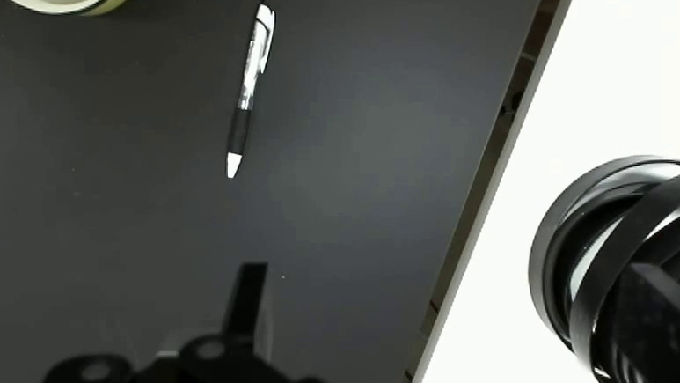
viewer distance to the white table seen at (640,67):
564 millimetres.
viewer distance to the spot at pixel (252,305):
132 millimetres.
viewer distance to the spot at pixel (511,258):
582 millimetres.
